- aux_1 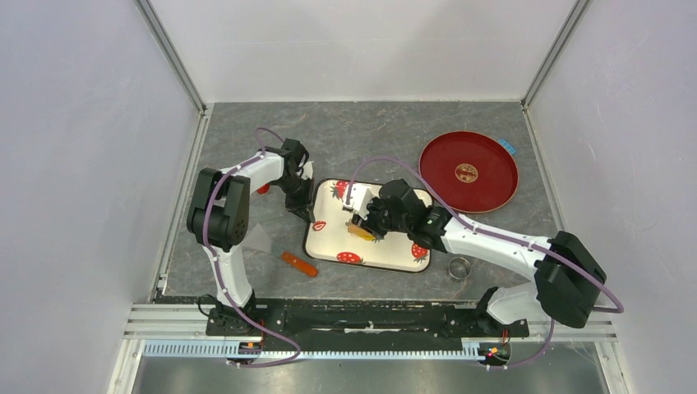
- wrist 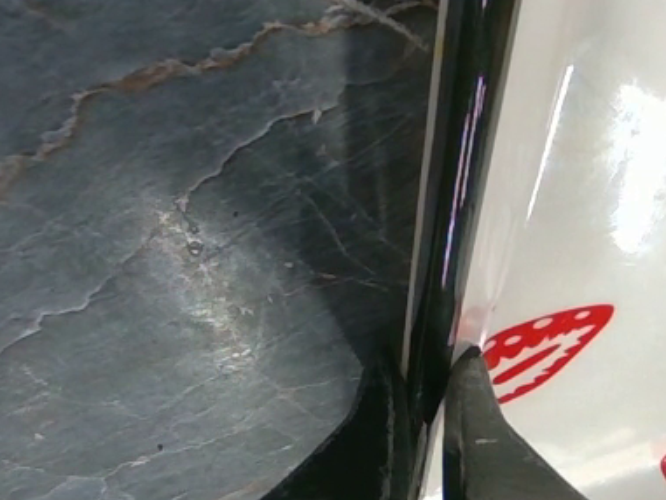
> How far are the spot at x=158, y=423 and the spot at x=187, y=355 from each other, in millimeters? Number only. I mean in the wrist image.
22
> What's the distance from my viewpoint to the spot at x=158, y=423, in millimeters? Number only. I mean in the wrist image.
147
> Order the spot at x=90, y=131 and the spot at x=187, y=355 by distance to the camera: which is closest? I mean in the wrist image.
spot at x=90, y=131
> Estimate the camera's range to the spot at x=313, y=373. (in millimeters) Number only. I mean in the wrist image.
148
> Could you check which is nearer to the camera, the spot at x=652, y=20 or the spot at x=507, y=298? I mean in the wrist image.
spot at x=652, y=20
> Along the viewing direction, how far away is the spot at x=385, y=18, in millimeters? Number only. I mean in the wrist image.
94
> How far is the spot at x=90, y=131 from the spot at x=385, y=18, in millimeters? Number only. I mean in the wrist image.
38
